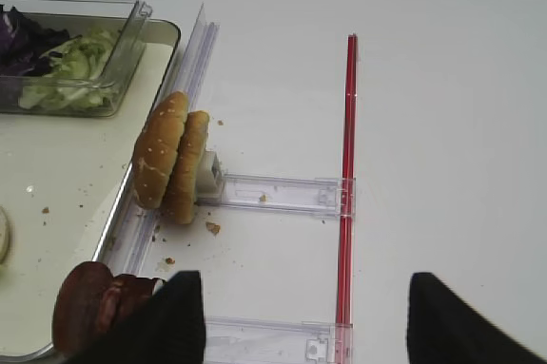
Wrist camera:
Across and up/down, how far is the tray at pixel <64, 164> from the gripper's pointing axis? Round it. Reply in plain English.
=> It's 8 inches to the left and 3 inches down.
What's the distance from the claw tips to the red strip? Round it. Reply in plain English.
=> Around 10 inches, I'd say.
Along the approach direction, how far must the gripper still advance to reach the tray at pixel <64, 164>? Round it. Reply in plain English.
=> Close to 12 inches.
